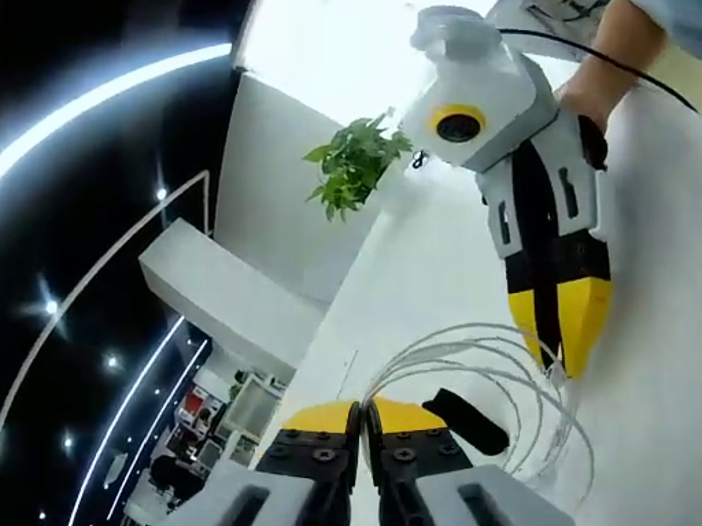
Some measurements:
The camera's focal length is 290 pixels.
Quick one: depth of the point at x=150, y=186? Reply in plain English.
Approximately 7.7 ft.

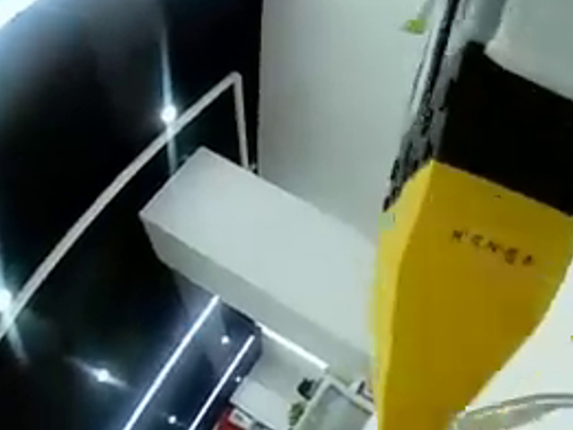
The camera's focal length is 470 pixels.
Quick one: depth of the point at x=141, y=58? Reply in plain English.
Approximately 8.9 ft.

